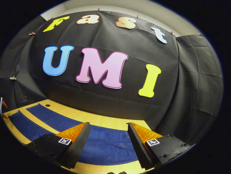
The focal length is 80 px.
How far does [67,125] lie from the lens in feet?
1.240

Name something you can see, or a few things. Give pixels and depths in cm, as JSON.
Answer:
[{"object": "waist", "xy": [107, 147], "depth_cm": 28.1}]

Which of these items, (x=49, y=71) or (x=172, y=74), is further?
(x=172, y=74)

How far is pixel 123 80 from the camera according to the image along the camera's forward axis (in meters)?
0.643

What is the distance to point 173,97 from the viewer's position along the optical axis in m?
0.771

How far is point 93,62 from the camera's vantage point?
0.575 metres

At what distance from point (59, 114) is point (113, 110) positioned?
48.2 centimetres

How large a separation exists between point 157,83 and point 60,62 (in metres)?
0.938

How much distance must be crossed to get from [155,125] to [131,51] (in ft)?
3.434

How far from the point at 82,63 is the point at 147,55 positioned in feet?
1.918

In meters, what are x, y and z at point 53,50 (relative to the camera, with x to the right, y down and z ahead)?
(-0.562, -0.400, 0.468)

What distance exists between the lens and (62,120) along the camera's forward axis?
0.402 m

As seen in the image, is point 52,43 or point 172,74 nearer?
point 52,43

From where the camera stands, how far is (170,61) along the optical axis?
2.266 feet

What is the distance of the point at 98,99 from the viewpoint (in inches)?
25.64

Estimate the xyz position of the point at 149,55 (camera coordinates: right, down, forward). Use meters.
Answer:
(0.329, -0.343, 0.640)

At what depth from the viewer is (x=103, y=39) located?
55.5 centimetres
